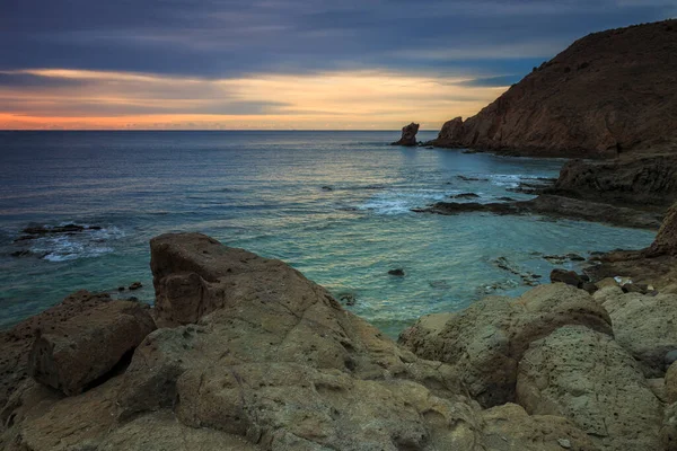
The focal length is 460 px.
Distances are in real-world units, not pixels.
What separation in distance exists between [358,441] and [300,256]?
51.5ft

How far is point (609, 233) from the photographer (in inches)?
846

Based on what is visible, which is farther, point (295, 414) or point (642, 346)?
point (642, 346)

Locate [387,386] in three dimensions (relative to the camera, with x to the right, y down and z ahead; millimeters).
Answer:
(536, 1757, 4977)

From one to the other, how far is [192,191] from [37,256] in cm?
2013

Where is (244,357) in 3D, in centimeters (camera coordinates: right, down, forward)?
(-102, 144, 493)

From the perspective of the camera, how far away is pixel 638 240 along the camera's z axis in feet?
65.6

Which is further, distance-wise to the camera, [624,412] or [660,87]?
[660,87]

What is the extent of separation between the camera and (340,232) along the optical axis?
23.7 m

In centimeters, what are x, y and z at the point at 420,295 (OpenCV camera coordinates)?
(261, 225, 1455)

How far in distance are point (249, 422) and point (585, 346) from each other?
511cm

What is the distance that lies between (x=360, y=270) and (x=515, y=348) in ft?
34.1

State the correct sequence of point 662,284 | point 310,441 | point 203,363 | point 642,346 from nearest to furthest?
point 310,441 → point 203,363 → point 642,346 → point 662,284

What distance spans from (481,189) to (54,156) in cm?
7256

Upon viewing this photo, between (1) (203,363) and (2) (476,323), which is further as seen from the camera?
(2) (476,323)

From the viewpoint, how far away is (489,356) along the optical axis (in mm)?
7008

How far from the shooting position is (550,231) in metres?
22.3

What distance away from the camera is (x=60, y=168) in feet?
186

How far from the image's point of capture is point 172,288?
7.13 m

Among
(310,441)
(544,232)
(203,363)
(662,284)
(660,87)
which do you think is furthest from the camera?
(660,87)

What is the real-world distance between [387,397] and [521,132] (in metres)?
81.4

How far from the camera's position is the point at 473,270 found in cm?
1694

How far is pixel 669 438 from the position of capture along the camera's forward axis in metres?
4.74
